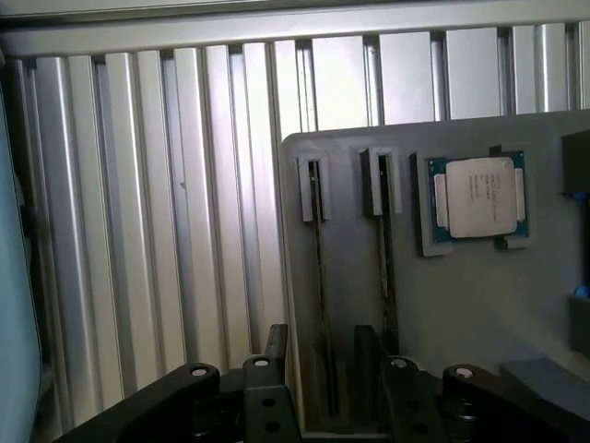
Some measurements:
measured depth of the ribbed aluminium table near (138, 231) (centimetres) = 22.0
the ram near (320, 277) camera depth (centimetres) = 20.9
Distance (the ribbed aluminium table near (138, 231), the grey holder near (461, 314)) (centimetres) = 19.9
the ram near (320, 277) ↔ the square silver processor chip near (479, 196) distance (centimetres) = 9.8
